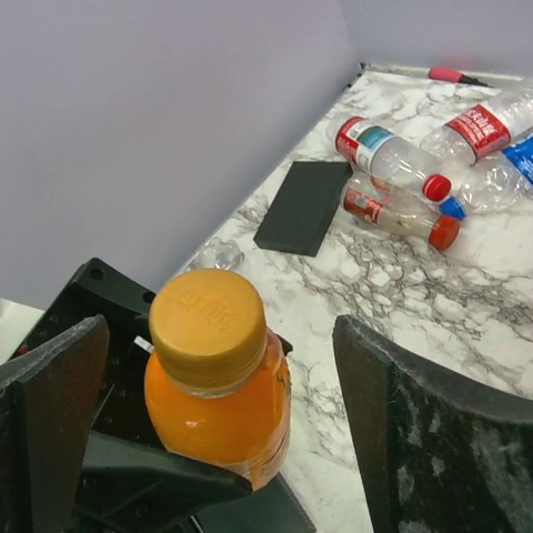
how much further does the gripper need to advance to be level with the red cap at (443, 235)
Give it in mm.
Looks like 275mm.
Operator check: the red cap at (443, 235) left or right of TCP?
I'm going with right.
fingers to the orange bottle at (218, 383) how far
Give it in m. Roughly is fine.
0.02m away.
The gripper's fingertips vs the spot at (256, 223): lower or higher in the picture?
In the picture, the gripper's fingertips appear lower than the spot at (256, 223).
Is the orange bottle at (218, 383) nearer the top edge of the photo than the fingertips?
No.
